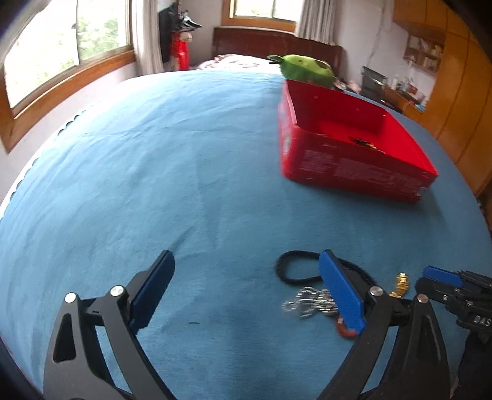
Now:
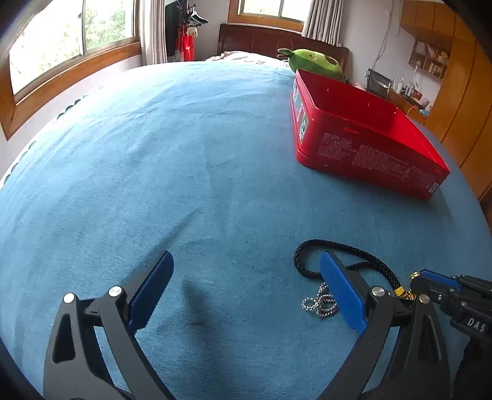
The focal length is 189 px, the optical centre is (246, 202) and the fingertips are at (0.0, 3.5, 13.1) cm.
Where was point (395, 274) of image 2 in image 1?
[373, 279]
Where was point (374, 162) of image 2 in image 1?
[356, 172]
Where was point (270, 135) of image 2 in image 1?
[258, 151]
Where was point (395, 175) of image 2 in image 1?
[378, 183]
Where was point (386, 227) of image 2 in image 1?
[367, 234]
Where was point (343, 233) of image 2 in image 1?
[323, 243]
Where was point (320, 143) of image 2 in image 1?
[302, 159]
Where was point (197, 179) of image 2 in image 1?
[190, 199]
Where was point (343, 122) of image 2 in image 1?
[322, 138]
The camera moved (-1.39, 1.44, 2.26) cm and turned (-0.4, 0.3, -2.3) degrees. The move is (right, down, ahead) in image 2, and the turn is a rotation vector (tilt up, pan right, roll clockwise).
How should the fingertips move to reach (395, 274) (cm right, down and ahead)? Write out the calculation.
In image 1: (373, 279)
Lens distortion: too large to triangulate
Estimated depth ≈ 13.1 cm
Right of the camera ≈ 14.4 cm
Down from the camera ≈ 6.9 cm
Offset = (right, down, depth) - fingertips = (14.4, 6.9, 13.1) - (0.0, 3.5, 13.1) = (14.4, 3.4, 0.0) cm
Between the fingers? no
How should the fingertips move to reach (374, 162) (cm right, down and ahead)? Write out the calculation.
In image 1: (356, 172)
Lens distortion: too large to triangulate
Estimated depth ≈ 18.0 cm
Right of the camera ≈ 14.9 cm
Down from the camera ≈ -4.7 cm
Offset = (right, down, depth) - fingertips = (14.9, -4.7, 18.0) - (0.0, 3.5, 13.1) = (14.9, -8.2, 4.9) cm
Between the fingers? no
